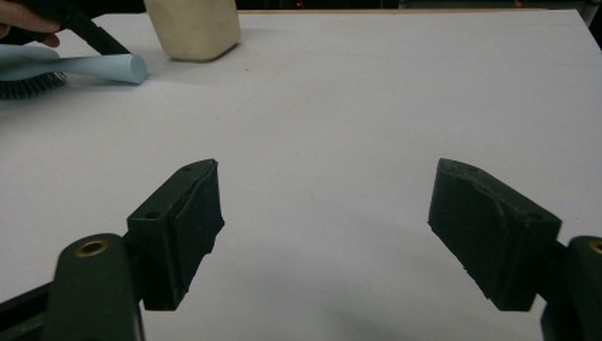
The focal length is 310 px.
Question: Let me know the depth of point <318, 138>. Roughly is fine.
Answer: Roughly 22 cm from the viewpoint.

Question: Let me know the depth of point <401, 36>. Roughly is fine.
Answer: Roughly 36 cm from the viewpoint.

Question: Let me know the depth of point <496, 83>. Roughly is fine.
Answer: Roughly 26 cm from the viewpoint.

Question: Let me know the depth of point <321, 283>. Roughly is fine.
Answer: Roughly 14 cm from the viewpoint.

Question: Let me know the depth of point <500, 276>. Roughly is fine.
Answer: Roughly 7 cm from the viewpoint.

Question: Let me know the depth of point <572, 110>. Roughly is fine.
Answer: Roughly 22 cm from the viewpoint.

